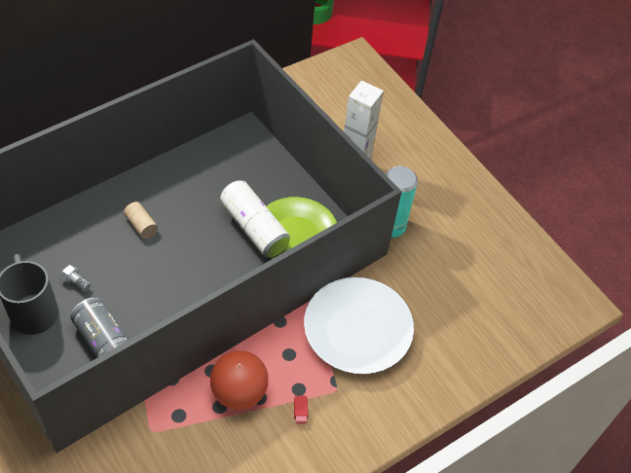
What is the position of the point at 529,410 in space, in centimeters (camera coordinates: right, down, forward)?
(26.9, 21.8, 109.9)

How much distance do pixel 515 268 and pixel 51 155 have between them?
779 mm

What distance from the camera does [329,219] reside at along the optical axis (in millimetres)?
1482

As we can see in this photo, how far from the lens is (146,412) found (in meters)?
1.280

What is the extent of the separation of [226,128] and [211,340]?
0.472 metres

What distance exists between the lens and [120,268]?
1.417 metres

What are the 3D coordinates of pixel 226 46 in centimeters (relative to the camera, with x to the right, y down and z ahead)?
(-18.9, -40.4, 186.3)

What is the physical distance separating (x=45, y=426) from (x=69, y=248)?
1.168 feet

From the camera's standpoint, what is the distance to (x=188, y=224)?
4.841 ft

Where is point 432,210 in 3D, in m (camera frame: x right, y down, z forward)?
(0.206, -0.045, 1.531)

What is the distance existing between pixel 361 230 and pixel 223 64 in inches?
15.45

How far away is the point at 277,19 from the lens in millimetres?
1891

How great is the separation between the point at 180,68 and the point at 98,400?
0.854 metres

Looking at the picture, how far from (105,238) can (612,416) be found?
0.940 metres

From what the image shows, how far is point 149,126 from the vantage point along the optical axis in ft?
4.877

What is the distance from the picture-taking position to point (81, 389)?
1.153 metres

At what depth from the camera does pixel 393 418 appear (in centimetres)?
130.0

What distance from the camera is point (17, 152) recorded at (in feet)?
4.403
